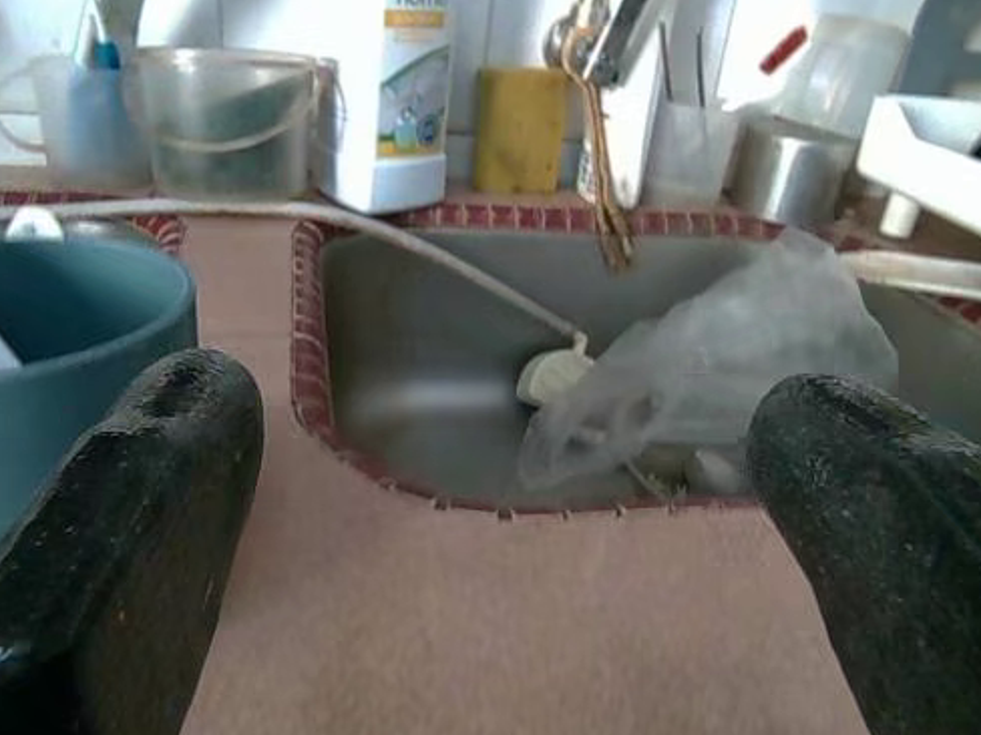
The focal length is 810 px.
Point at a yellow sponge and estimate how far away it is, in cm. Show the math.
Location: (521, 99)
Edge pixels: (520, 69), (520, 191)
Span in the image = 191 - 69 = 122 px
Real span: about 9.0 cm
Distance from the camera = focal length * real span / span in the image = 810 * 9.0 / 122 = 59.8 cm
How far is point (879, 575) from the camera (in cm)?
7.7
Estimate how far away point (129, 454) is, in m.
0.07
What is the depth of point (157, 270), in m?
0.20
